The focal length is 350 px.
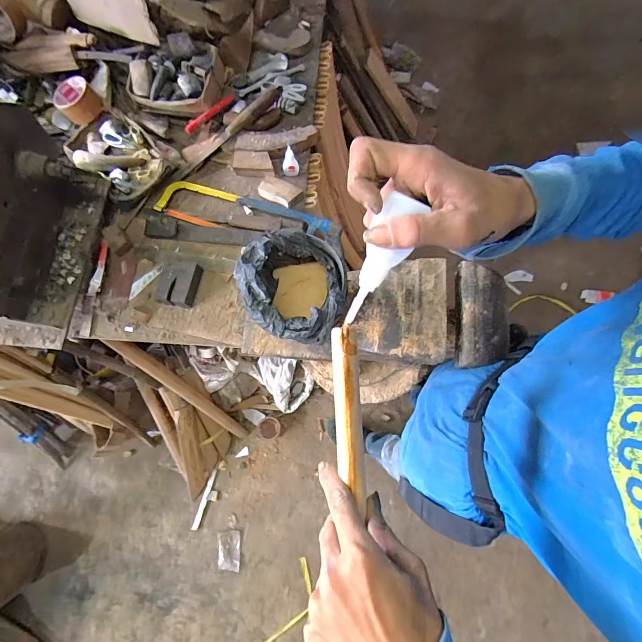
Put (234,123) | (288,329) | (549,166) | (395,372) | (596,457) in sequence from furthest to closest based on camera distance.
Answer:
(234,123), (395,372), (288,329), (549,166), (596,457)

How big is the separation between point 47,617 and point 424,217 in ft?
5.967

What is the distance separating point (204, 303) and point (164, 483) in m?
0.945

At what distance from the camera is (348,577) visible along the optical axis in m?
0.209

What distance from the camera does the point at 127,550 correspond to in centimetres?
129.7

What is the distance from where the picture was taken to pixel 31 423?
120.0cm

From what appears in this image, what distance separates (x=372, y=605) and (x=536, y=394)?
0.251 metres

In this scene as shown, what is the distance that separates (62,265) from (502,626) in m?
1.666

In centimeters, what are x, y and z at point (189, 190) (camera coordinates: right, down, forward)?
(-29.6, -29.2, 79.6)

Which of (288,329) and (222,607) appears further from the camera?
(222,607)

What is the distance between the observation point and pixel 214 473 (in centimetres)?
131.9

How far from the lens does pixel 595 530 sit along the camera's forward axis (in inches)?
9.72

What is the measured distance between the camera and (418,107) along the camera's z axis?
1848 millimetres

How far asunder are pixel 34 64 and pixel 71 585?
1.629 m

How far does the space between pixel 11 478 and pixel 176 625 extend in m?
0.839

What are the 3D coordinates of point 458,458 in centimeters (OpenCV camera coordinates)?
(17.8, 17.7, 45.6)

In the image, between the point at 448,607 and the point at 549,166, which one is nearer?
the point at 549,166

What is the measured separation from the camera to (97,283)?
28.38 inches

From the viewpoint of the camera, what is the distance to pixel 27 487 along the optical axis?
1.357 meters

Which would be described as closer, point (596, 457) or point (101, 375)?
point (596, 457)

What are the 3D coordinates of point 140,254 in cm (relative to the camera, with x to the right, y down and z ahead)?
(-39.2, -14.5, 76.9)

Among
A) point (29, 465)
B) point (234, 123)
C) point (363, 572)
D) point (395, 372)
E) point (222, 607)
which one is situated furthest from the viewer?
point (29, 465)

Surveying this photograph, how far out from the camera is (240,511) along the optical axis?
1290mm
